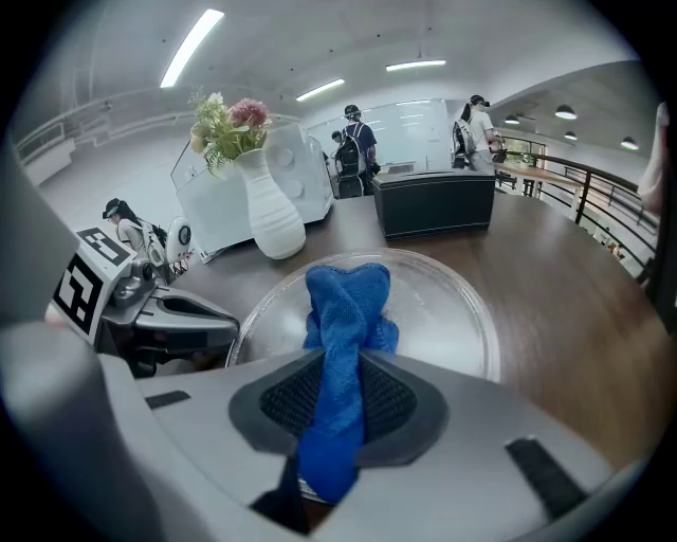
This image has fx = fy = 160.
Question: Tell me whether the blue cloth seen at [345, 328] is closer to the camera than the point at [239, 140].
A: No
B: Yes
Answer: B: Yes

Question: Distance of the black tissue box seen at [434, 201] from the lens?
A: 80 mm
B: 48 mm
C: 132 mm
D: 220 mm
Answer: D: 220 mm

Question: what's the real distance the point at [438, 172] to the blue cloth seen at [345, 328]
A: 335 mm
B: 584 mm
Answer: A: 335 mm

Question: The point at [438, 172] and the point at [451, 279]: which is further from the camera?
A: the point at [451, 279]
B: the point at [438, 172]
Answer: B: the point at [438, 172]

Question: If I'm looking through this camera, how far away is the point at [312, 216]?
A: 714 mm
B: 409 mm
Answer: B: 409 mm

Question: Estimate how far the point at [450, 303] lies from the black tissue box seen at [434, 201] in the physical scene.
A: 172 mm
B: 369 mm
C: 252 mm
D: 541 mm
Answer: A: 172 mm

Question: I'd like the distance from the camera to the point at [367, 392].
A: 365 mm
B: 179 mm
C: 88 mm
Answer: C: 88 mm

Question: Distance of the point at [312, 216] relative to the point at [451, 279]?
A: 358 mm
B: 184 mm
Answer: A: 358 mm

